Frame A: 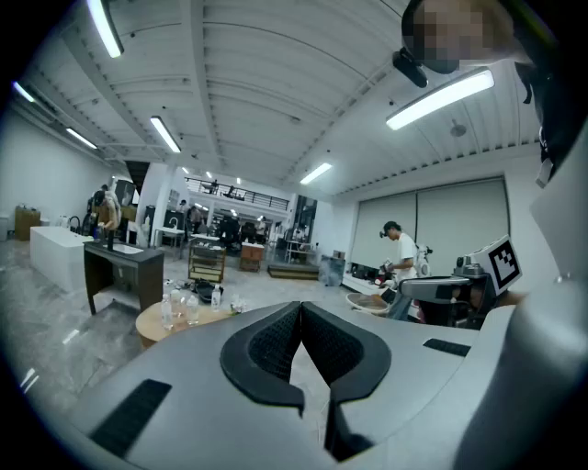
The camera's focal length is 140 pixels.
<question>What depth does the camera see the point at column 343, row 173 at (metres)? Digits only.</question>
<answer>3.12</answer>
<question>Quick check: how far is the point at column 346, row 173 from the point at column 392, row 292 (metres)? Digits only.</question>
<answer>2.72</answer>
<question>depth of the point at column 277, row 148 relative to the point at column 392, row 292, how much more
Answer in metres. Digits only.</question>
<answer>0.39</answer>
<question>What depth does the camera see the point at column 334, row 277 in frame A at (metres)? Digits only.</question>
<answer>3.67</answer>
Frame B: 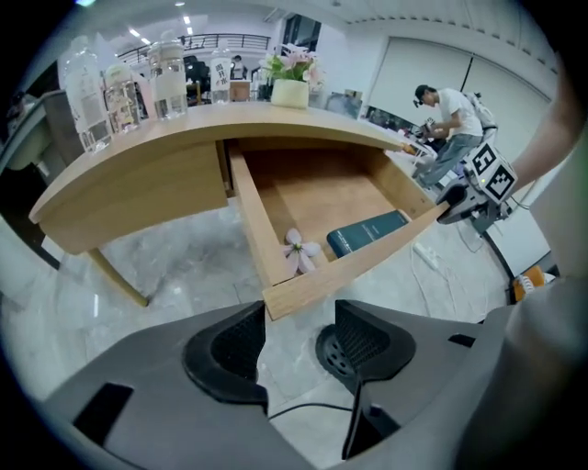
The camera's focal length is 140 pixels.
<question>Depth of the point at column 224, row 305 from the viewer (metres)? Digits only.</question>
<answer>0.40</answer>
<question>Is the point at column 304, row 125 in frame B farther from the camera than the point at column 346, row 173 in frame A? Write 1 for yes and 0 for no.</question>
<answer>0</answer>
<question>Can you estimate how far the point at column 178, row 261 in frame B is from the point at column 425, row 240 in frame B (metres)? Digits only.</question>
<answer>1.36</answer>
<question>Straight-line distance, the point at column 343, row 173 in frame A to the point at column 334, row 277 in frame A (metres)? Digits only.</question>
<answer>2.72</answer>
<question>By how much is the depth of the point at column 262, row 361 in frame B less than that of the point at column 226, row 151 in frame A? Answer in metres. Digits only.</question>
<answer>2.44</answer>
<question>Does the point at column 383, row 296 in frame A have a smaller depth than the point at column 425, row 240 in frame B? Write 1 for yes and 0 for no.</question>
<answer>0</answer>
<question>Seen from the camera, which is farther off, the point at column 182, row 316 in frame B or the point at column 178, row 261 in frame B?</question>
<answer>point at column 178, row 261 in frame B</answer>
